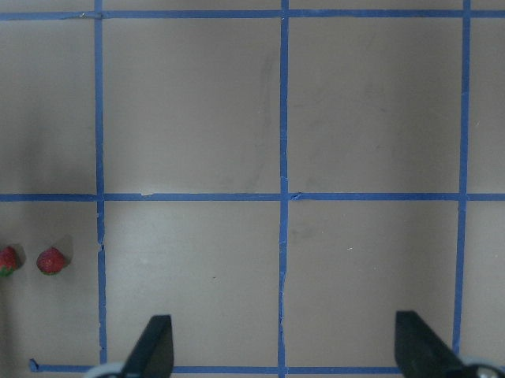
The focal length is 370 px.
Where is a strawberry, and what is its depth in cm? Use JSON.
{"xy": [51, 260], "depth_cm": 46.6}
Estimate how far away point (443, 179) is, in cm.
48.2
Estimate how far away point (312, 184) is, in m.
0.484
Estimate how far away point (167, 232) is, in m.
0.489
